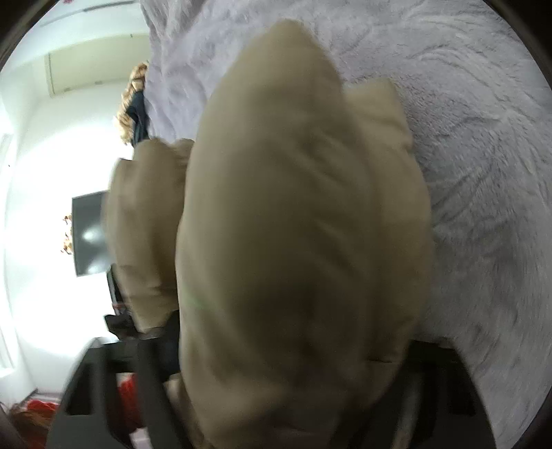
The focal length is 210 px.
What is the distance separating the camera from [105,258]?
130.2 cm

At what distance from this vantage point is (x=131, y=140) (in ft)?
2.984

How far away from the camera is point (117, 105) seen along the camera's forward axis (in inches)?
62.16

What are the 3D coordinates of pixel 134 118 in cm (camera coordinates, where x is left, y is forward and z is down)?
(57.9, 65.8, -49.5)

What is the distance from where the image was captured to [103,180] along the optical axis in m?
1.424

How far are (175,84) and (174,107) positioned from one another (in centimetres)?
6.3

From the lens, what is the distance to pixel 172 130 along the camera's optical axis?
16.63 inches

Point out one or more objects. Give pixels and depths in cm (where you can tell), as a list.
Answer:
- fur-trimmed dark garment (133, 104): 59.5 cm
- fuzzy lilac blanket (483, 173)
- dark screen (90, 235): 125.9 cm

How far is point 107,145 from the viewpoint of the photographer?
58.78 inches

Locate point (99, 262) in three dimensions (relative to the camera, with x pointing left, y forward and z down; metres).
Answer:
(1.362, 1.267, 0.211)

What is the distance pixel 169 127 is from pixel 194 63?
239 mm

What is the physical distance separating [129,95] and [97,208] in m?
1.059

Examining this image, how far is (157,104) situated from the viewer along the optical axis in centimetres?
55.7

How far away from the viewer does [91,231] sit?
1.270 meters
